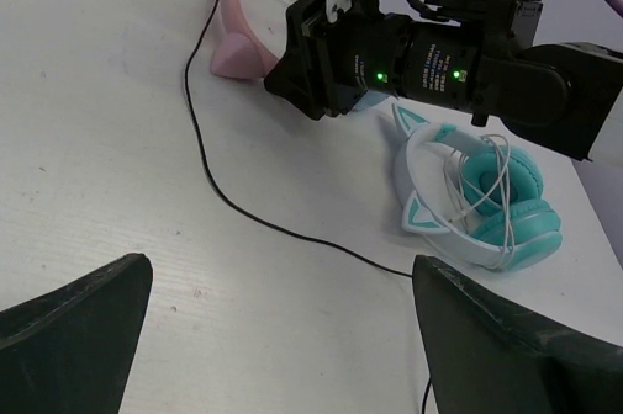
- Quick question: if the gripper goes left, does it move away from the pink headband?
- No
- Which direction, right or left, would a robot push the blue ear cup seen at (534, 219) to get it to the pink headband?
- Left
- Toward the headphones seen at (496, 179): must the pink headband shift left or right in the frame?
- Right
